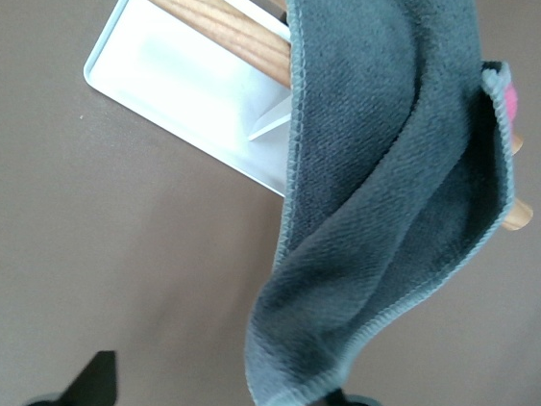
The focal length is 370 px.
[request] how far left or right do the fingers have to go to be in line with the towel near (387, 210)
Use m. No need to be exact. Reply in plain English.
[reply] Probably 0.06 m to the right.
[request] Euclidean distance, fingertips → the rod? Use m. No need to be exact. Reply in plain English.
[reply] It's 0.17 m.
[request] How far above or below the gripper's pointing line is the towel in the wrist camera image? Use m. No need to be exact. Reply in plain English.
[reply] It's 0.07 m up.
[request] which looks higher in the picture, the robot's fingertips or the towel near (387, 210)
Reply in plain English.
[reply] The towel near (387, 210) is higher in the picture.
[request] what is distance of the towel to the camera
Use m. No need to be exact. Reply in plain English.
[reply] Roughly 0.13 m.
